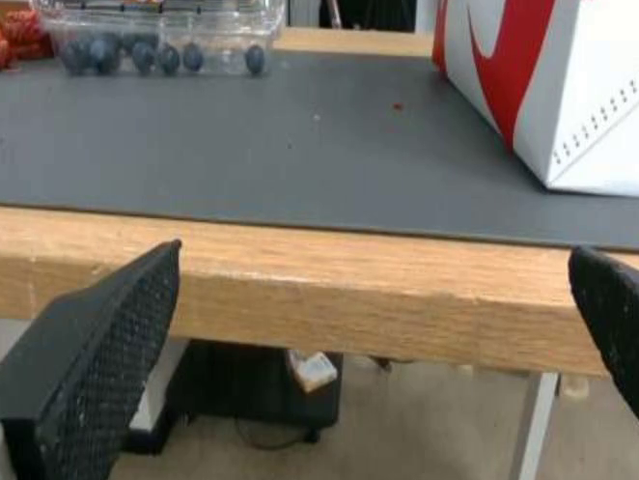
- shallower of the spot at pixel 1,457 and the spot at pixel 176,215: The spot at pixel 1,457.
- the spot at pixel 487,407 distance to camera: 126.7 centimetres.
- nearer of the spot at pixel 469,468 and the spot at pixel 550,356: The spot at pixel 550,356.
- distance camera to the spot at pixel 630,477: 109.8 centimetres.
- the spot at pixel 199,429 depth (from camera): 119.2 centimetres.
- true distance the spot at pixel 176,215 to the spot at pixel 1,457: 11.5 centimetres.
